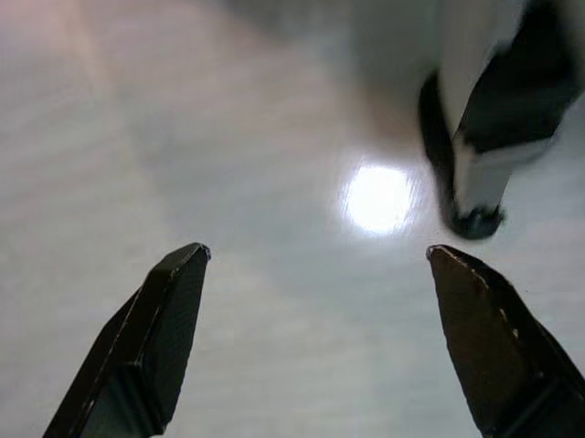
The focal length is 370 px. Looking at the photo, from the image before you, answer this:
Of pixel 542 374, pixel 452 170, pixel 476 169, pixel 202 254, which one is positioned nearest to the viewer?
pixel 542 374

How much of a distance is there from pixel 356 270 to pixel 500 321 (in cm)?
40.2

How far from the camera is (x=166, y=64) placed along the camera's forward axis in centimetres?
41.7

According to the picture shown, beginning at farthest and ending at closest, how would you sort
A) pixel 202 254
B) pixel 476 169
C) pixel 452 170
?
1. pixel 452 170
2. pixel 476 169
3. pixel 202 254

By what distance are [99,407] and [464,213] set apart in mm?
395

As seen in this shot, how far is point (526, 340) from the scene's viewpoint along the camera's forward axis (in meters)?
0.070

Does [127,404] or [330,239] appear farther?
[330,239]

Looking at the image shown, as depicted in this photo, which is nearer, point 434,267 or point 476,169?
point 434,267

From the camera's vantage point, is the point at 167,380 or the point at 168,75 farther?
the point at 168,75

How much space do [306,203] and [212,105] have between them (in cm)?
15.9

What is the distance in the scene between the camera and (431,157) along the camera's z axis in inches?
16.27

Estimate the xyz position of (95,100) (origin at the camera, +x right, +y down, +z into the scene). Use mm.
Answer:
(-243, -140, 442)

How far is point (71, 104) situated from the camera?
1.465 ft

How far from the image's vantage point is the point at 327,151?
0.428m

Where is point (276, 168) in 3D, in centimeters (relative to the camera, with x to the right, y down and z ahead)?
(-2.4, -5.8, 44.0)

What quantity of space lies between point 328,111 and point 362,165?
0.073 metres

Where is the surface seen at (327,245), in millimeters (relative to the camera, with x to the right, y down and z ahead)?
(39, 35, 467)

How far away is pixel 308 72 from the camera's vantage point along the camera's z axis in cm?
39.9

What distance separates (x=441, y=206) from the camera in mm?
432

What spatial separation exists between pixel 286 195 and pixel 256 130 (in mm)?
84

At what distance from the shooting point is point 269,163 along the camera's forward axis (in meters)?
0.439

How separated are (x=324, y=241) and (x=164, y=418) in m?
0.394

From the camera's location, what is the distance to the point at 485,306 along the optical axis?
8.0 centimetres
